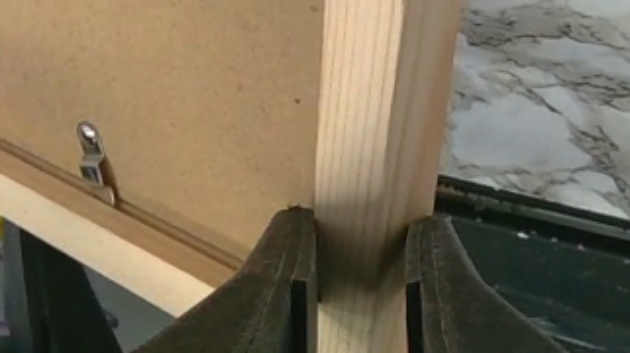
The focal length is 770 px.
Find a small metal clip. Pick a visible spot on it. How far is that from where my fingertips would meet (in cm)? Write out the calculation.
Where the fingertips would meet: pixel (370, 229), depth ≈ 14.9 cm
Small metal clip: pixel (93, 167), depth ≈ 18.7 cm
Ahead = object depth - fingertip depth = 18.7 - 14.9 = 3.8 cm
Right of the fingertips ≈ -6.9 cm
Down from the fingertips ≈ -1.0 cm
Distance = √(ahead² + right² + down²) = √(3.8² + (-6.9)² + (-1.0)²) = 7.9 cm
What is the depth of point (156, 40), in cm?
16.3
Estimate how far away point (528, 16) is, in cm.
27.8
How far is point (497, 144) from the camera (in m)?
0.32
